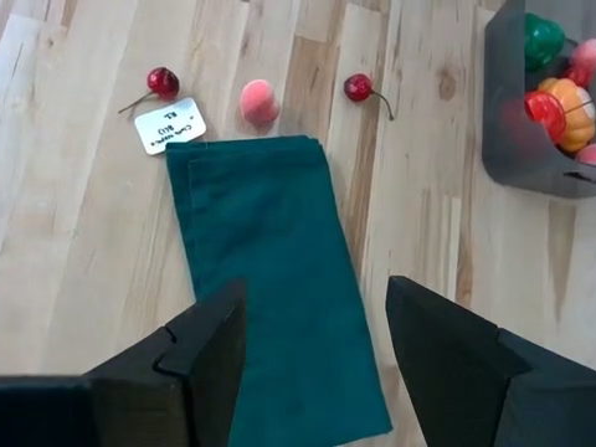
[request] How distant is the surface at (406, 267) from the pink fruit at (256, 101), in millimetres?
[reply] roughly 185 millimetres
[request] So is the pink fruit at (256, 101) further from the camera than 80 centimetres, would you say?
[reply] nope
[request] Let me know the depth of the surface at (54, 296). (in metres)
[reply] roughly 0.277 metres
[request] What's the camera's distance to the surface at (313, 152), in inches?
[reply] roughly 13.0 inches
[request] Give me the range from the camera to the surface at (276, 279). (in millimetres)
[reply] roughly 307 millimetres
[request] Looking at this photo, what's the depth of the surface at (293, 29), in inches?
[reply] roughly 14.3 inches
